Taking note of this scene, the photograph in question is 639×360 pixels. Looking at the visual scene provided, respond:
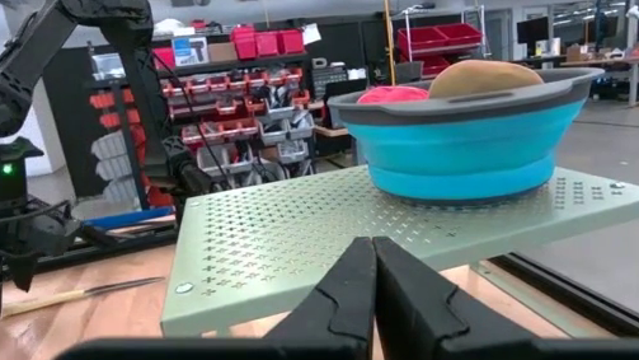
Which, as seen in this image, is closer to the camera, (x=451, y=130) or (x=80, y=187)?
(x=451, y=130)

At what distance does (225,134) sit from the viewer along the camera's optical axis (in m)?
2.661

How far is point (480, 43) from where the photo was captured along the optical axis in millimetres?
4871

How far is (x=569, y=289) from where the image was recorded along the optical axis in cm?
41.0

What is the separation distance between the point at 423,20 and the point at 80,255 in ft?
16.789

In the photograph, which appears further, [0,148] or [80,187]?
[80,187]

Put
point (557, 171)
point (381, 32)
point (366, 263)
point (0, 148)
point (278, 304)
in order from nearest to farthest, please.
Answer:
point (366, 263)
point (278, 304)
point (557, 171)
point (0, 148)
point (381, 32)

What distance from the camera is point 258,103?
263.1 cm

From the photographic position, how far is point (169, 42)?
2515mm

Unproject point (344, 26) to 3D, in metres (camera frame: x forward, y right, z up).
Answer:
(5.035, 0.315, 1.879)

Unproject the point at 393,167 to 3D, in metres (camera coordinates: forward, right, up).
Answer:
(0.295, 0.053, 0.009)

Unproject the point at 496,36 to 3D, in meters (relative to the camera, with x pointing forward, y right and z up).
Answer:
(5.152, 2.244, 1.822)

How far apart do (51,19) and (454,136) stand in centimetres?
55.7

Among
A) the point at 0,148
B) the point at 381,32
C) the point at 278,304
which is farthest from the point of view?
the point at 381,32

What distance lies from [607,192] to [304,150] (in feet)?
8.016

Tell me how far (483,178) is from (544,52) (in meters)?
5.854

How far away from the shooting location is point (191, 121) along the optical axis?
8.703 ft

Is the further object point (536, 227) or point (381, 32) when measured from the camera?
point (381, 32)

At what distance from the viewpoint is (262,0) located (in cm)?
495.3

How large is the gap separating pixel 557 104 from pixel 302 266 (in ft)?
0.573

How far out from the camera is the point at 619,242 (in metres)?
2.340

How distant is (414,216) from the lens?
28.4 centimetres

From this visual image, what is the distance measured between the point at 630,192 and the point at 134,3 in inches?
26.38
